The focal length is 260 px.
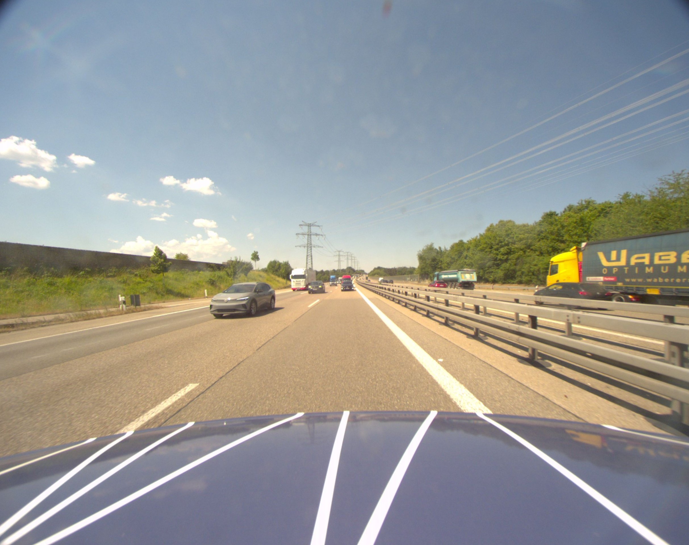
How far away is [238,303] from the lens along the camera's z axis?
1147cm

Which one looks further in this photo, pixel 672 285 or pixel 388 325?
pixel 672 285

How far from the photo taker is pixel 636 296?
1088 centimetres

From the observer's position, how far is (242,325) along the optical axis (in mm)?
10268

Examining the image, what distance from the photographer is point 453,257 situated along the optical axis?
7237 cm

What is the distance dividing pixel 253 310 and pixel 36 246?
26.4 m

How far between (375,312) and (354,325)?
137 inches

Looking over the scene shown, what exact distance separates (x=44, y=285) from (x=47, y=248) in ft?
15.5

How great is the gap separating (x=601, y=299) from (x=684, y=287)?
11.1 ft

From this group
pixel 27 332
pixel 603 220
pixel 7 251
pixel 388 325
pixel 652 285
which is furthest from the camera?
pixel 603 220

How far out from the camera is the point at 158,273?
31.3 m

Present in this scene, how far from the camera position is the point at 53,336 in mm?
9524

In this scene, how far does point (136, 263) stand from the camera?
110ft

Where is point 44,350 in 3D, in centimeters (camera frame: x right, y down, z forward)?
(-836, 219, 720)

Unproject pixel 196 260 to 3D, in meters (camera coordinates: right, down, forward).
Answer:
(-25.50, -1.91, 44.95)

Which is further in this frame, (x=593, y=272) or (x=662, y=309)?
(x=593, y=272)

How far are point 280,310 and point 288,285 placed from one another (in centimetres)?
5051

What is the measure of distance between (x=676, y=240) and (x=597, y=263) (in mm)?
3906

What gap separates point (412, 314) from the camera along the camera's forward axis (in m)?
12.2

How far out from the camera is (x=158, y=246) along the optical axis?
105ft

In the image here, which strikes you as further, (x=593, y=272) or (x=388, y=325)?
(x=593, y=272)

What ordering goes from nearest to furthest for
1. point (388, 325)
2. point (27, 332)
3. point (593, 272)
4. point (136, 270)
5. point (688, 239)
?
point (388, 325), point (27, 332), point (688, 239), point (593, 272), point (136, 270)

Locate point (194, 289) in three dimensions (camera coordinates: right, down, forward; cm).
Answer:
(-2138, 252, 3694)
